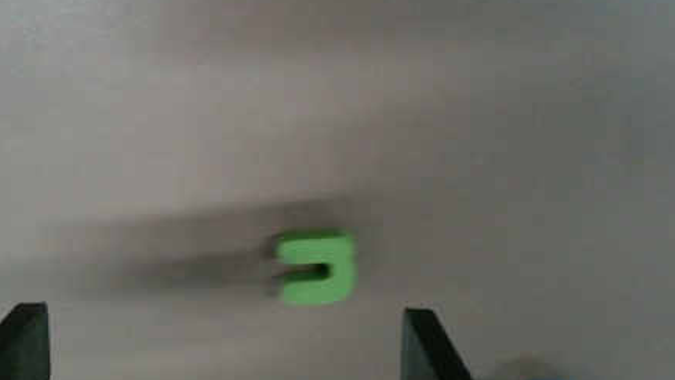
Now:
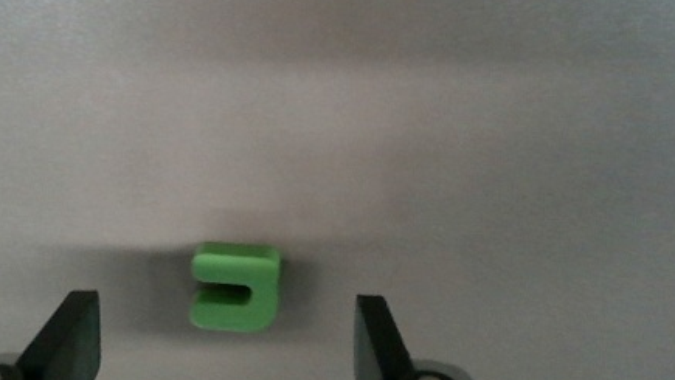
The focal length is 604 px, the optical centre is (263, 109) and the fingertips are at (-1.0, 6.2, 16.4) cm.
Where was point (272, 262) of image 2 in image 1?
[346, 240]
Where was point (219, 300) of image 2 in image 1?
[300, 279]
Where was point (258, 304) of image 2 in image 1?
[338, 277]
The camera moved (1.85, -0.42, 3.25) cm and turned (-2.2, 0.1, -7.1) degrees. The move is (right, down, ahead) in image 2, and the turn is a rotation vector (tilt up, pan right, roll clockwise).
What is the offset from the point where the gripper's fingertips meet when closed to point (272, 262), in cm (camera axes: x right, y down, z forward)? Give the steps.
In image 1: (346, 240)
Lens distortion: small
Without the rotation = (346, 240) rotated by (2.2, -0.1, 7.1) degrees = (329, 225)
Disparity in x = 329 - 272 = 57 px
Pixels from centre = 329 - 263 = 66 px
Depth = (focal length * move right - pixels from centre * move ahead) / disparity = (604 * 1.85 - 66 * 3.25) / 57 = (1117.4 - 214.5) / 57 = 902.9 / 57 = 15.8 cm
Right of the camera = (x - centre x) * depth / focal length = (272 - 263) * 15.8 / 604 = 0.2 cm
Down from the camera = (y - centre y) * depth / focal length = (262 - 109) * 15.8 / 604 = 4.0 cm
From the fingertips = (right, down, depth) - fingertips = (0.2, 4.0, 15.8) - (-1.0, 6.2, 16.4) = (1.2, -2.2, -0.6) cm
Between the fingers? no
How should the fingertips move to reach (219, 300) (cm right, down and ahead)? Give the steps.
In image 1: (300, 279)
Lens distortion: small
Without the rotation = (300, 279) rotated by (2.2, -0.1, 7.1) degrees = (279, 257)
Disparity in x = 279 - 219 = 60 px
Pixels from centre = 279 - 263 = 16 px
Depth = (focal length * move right - pixels from centre * move ahead) / disparity = (604 * 1.85 - 16 * 3.25) / 60 = (1117.4 - 52) / 60 = 1065.4 / 60 = 17.8 cm
Right of the camera = (x - centre x) * depth / focal length = (219 - 263) * 17.8 / 604 = -1.3 cm
Down from the camera = (y - centre y) * depth / focal length = (300 - 109) * 17.8 / 604 = 5.6 cm
From the fingertips = (right, down, depth) - fingertips = (-1.3, 5.6, 17.8) - (-1.0, 6.2, 16.4) = (-0.3, -0.6, 1.4) cm
Between the fingers? maybe
